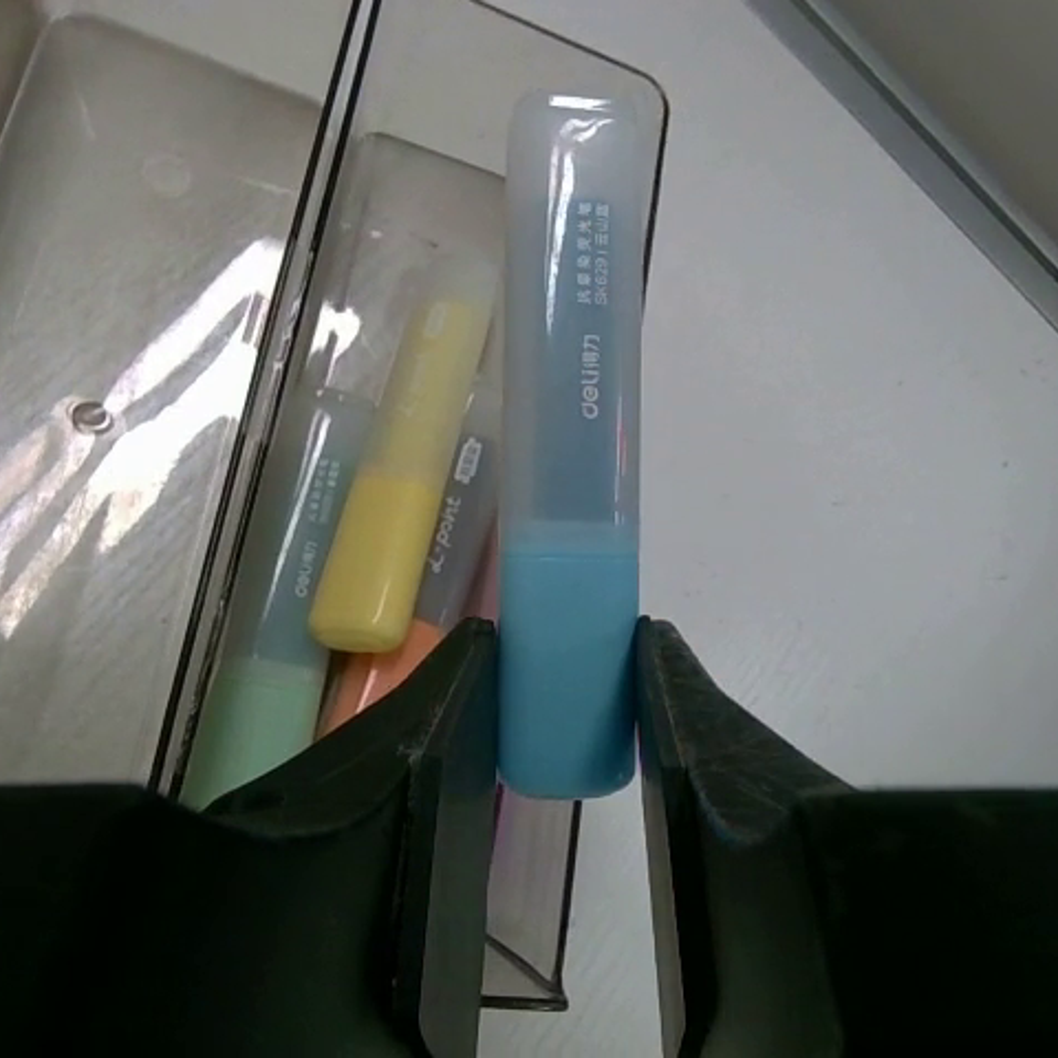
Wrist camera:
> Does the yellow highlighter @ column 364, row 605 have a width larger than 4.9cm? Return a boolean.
false
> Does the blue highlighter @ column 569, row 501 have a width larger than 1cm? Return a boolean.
true
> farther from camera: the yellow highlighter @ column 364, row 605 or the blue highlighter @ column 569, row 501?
yellow highlighter
